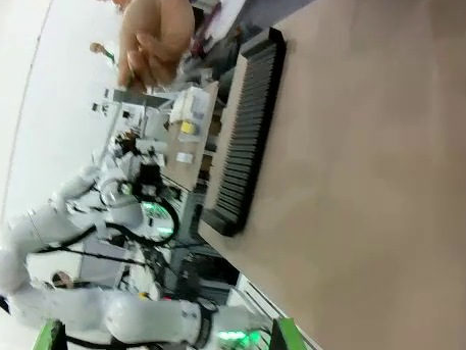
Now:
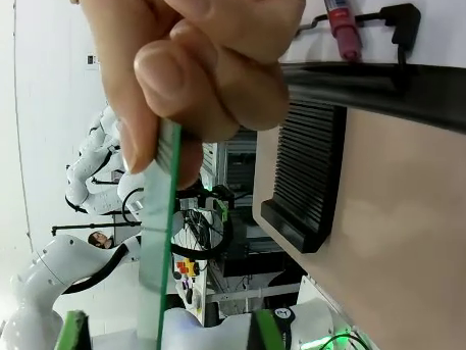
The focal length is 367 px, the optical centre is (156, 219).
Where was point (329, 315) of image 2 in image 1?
[247, 316]
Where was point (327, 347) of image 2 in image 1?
[243, 342]
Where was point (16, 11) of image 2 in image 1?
[39, 44]
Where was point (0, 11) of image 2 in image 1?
[25, 39]
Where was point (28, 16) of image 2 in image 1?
[49, 51]
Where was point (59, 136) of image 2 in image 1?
[49, 169]
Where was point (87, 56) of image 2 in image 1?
[92, 103]
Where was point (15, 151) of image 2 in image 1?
[5, 173]
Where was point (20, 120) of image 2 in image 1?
[17, 146]
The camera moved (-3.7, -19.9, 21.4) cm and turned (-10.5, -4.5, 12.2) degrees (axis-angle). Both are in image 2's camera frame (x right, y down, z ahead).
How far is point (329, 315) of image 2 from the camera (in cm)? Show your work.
Same point in image 1: (247, 316)
Lens distortion: too large to triangulate
Depth by eye ≈ 75.8 cm
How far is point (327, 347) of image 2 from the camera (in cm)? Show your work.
Same point in image 1: (243, 342)
Lens distortion: too large to triangulate
Depth by eye ≈ 74.1 cm
